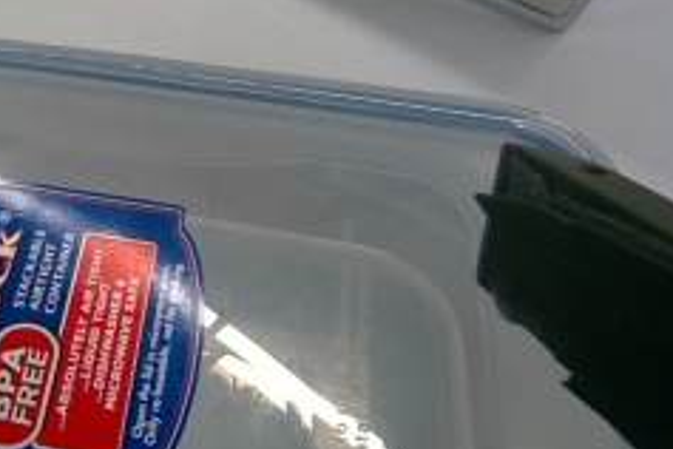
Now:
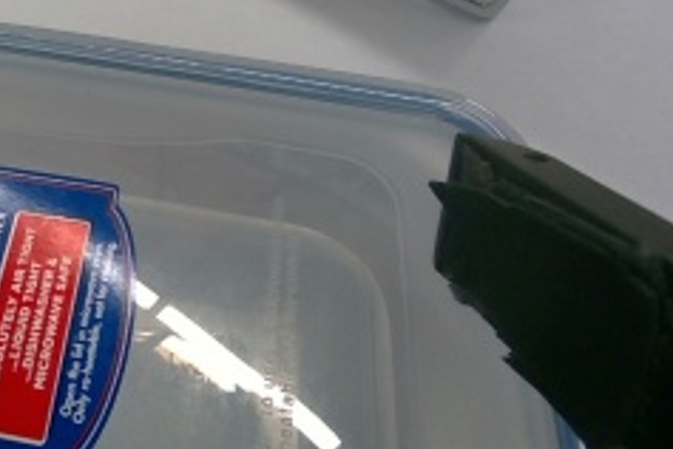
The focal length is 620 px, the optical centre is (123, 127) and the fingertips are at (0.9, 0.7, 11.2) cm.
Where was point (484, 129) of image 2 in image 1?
[562, 146]
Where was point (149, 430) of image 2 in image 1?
out of view
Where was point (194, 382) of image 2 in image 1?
[262, 406]
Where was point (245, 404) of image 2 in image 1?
[318, 430]
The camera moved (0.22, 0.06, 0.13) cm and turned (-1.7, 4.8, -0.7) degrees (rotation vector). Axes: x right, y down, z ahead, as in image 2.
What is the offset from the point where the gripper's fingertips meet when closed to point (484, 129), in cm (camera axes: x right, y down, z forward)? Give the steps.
Same point in image 1: (562, 146)
Lens distortion: small
Corrected for the turn = (562, 146) rotated by (1.7, -4.8, 0.7) degrees = (488, 132)
Parallax in x = 488 − 484 = 4 px, too small to triangulate
Depth ≈ 21.0 cm
Right of the camera = (x − centre x) × depth ÷ focal length = (484 − 123) × 21.0 ÷ 620 = 12.2 cm
Down from the camera = (y − centre y) × depth ÷ focal length = (129 − 127) × 21.0 ÷ 620 = 0.1 cm
Offset = (right, down, depth) − fingertips = (12.2, 0.1, 21.0) − (0.9, 0.7, 11.2) = (11.3, -0.6, 9.8) cm
Would closing now pinch that exact spot? no
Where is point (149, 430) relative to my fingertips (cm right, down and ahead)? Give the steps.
Same point in image 1: out of view, so can't triangulate
Depth ≈ 15.8 cm
Right of the camera = (x − centre x) × depth ÷ focal length = (149 − 123) × 15.8 ÷ 620 = 0.7 cm
Down from the camera = (y − centre y) × depth ÷ focal length = (430 − 127) × 15.8 ÷ 620 = 7.7 cm
Offset = (right, down, depth) − fingertips = (0.7, 7.7, 15.8) − (0.9, 0.7, 11.2) = (-0.2, 7.0, 4.6) cm
Would closing now pinch that exact spot? no
